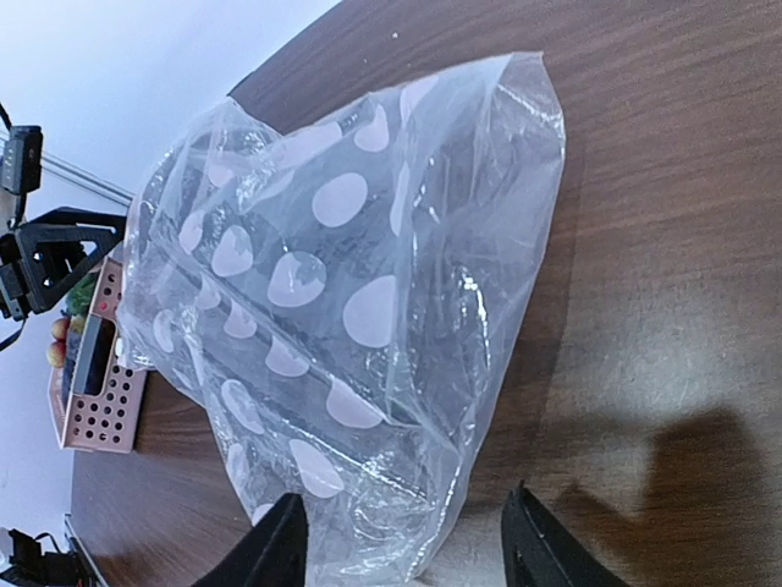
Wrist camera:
1. Find a pink basket and give the pixel.
(92, 391)
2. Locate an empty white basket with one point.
Not found
